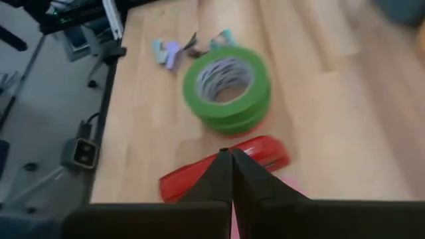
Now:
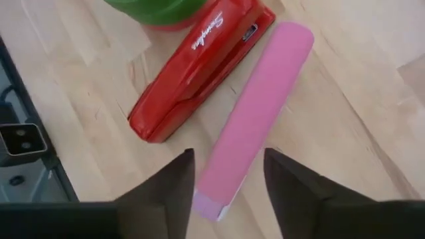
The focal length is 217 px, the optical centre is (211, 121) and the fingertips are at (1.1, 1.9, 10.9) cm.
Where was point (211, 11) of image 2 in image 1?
[248, 143]
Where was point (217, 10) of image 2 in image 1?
[252, 145]
